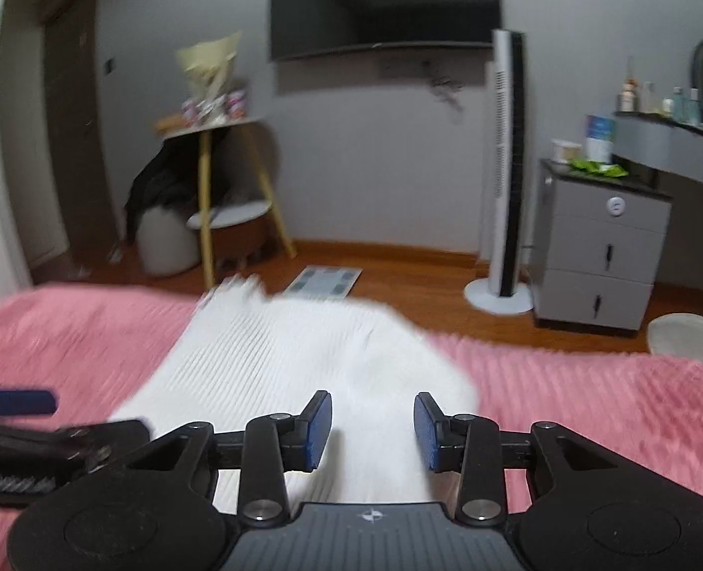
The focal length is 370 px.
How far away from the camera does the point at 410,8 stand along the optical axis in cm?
109.6

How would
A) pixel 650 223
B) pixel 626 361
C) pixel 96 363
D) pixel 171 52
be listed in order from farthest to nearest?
1. pixel 171 52
2. pixel 650 223
3. pixel 96 363
4. pixel 626 361

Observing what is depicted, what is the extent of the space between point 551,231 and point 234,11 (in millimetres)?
1674

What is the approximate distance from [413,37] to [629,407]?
136.7 centimetres

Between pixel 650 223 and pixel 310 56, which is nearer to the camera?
pixel 650 223

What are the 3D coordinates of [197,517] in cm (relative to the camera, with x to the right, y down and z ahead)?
(-2.6, 3.7, 4.9)

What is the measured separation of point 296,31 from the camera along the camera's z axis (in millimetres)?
1257

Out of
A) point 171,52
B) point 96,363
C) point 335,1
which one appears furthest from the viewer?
point 171,52

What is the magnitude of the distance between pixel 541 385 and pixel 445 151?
4.344 feet

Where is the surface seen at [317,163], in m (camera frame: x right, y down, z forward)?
(-0.158, -0.547, 1.615)

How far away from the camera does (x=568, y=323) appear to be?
112.5 cm

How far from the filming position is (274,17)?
125.2cm

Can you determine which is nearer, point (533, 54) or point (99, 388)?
point (99, 388)

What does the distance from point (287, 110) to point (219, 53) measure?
0.420 m

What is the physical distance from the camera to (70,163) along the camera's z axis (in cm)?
214.8

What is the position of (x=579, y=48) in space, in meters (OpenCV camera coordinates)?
(0.802, -0.889, 0.968)

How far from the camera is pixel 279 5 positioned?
1.221 meters

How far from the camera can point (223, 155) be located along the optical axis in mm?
1697

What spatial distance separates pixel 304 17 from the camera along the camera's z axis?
4.007 feet

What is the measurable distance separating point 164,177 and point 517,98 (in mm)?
1482

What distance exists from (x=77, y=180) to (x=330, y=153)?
2.096 meters

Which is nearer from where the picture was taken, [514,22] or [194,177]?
[514,22]

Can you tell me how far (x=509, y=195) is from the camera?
3.754ft
